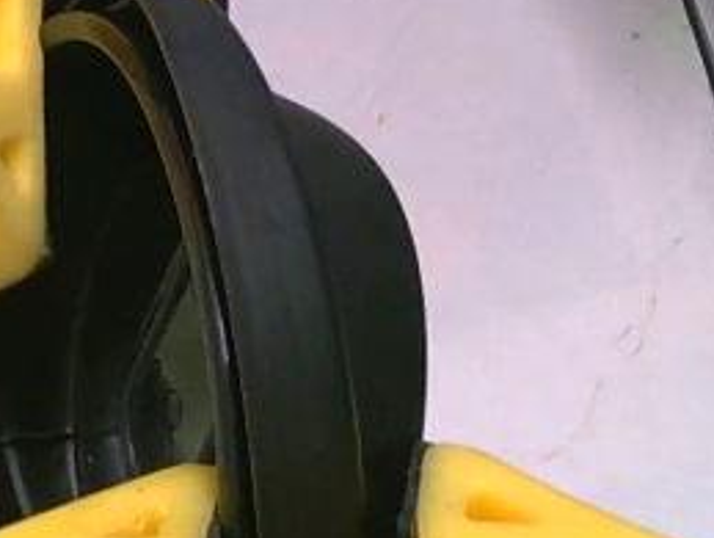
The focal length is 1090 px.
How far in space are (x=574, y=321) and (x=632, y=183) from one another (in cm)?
5.6

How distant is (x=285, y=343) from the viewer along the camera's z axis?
0.078 metres

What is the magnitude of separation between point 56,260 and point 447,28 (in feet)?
1.115

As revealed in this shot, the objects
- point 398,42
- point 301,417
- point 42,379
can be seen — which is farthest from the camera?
point 398,42

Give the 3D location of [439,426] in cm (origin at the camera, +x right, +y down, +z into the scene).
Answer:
(2.6, 5.0, 36.7)

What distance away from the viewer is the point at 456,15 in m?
0.457

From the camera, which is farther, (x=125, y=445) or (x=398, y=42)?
(x=398, y=42)

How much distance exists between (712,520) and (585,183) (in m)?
0.124

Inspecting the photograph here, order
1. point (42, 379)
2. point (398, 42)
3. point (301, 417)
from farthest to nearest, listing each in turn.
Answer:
point (398, 42)
point (42, 379)
point (301, 417)

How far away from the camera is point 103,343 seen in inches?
5.63

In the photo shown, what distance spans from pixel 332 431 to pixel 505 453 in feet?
0.930

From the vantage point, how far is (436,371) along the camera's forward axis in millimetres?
377

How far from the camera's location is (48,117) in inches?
4.97

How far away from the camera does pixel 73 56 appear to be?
119 mm

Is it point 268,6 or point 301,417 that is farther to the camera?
point 268,6

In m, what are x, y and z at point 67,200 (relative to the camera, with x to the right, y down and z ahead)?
(-0.037, -0.009, 0.135)

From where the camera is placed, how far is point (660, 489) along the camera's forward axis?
0.333m

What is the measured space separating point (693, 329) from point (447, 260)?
88 millimetres

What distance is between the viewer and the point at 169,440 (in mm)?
141

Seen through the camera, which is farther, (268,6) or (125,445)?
(268,6)

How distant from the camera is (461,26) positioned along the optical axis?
0.452m

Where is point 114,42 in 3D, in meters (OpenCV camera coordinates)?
(-0.024, -0.022, 0.102)

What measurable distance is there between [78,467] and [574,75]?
321 mm
